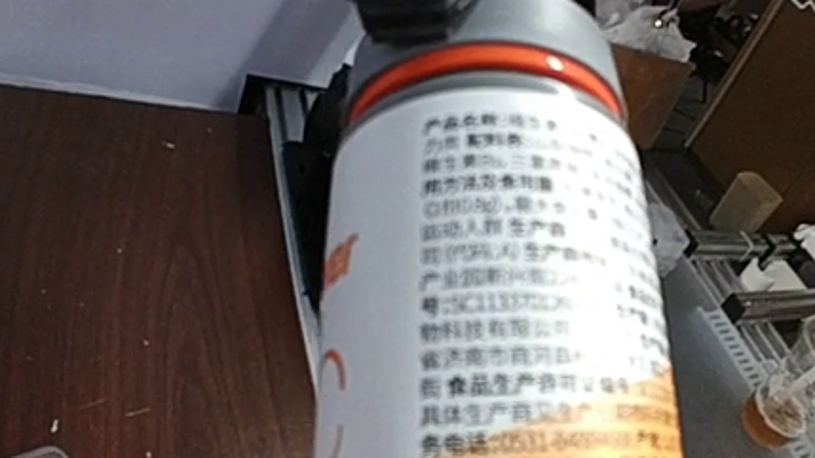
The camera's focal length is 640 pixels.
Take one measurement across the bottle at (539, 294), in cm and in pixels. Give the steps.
True size ≈ 4.5 cm
Edge pixels: (323, 294), (660, 294)
Size in pixels = 660 − 323 = 337 px
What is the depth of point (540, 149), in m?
0.083
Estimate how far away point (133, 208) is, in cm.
48.1
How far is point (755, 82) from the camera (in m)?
2.920
